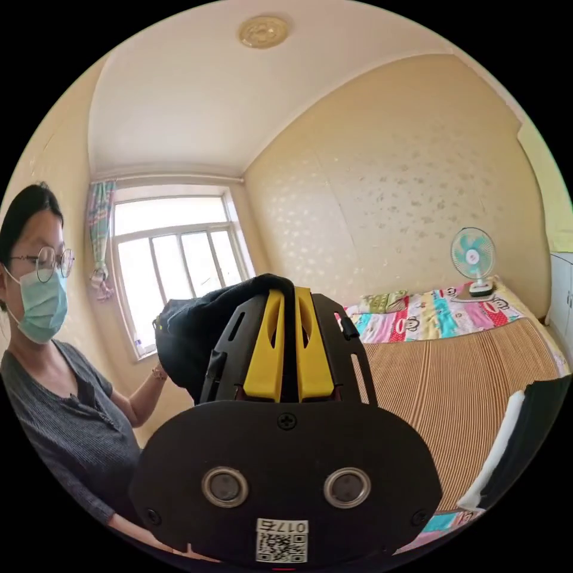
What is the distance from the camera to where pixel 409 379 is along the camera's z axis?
0.636m

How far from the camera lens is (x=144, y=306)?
1719mm

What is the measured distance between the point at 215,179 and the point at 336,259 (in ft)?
8.258

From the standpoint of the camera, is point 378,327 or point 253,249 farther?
point 253,249

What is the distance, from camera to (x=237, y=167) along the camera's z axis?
2588 millimetres

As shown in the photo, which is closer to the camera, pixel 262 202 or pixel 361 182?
pixel 361 182

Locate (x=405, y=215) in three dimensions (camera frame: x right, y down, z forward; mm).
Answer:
(1233, -797, 1376)

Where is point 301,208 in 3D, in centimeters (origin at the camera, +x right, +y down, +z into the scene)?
(20.2, -118.5, 219.3)

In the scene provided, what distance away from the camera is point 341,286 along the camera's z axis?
6.998 ft

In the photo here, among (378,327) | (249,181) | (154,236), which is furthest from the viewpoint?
(249,181)

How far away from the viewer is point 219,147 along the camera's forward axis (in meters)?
1.978

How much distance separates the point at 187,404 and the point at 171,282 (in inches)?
64.51

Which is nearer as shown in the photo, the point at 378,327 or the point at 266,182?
the point at 378,327

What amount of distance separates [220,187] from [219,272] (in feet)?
5.159

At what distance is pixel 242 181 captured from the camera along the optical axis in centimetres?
276.2

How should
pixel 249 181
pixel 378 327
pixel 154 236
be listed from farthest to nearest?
pixel 249 181 → pixel 154 236 → pixel 378 327

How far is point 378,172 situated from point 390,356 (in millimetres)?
1810

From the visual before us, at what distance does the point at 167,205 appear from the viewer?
2101mm

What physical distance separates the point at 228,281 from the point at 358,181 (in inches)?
91.76

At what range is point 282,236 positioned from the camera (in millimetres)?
2560

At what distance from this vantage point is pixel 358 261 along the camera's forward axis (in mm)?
1888

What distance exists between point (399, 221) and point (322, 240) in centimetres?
99.1

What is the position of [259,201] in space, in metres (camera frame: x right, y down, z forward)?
(-0.467, -1.580, 2.642)
